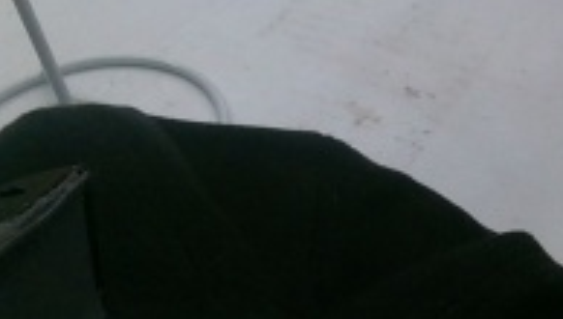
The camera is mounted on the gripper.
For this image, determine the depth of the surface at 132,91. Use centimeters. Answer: The surface at 132,91 sits about 33.2 cm away.
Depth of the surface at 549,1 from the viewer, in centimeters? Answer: About 36.6 cm.
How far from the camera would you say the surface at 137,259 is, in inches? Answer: That's 7.8 in.
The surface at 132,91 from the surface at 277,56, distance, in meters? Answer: My estimate is 0.078 m.
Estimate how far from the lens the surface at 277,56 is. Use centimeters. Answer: 34.4 cm, roughly.
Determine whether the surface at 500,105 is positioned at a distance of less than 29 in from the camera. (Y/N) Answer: Y
